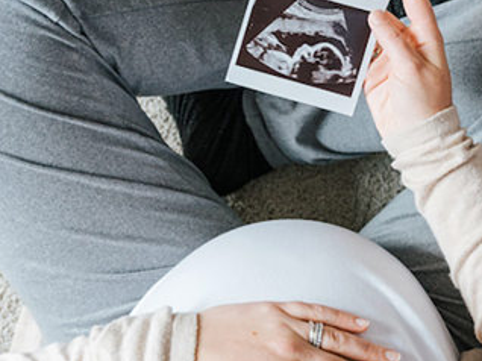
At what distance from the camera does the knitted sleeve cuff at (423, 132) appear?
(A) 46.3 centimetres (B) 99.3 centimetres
B
